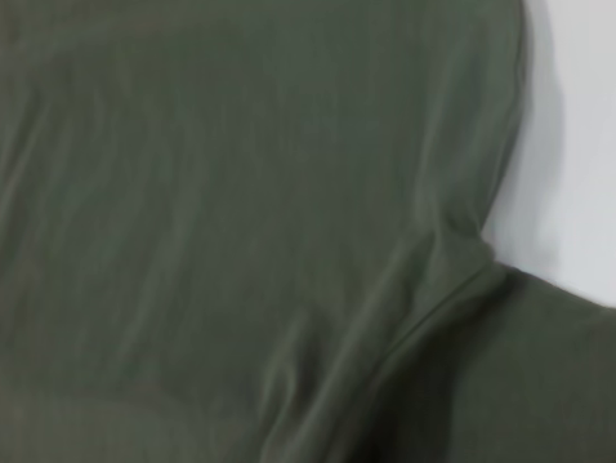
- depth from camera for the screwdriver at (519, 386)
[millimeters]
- can't see any screwdriver
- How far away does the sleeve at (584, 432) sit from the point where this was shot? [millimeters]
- about 225mm
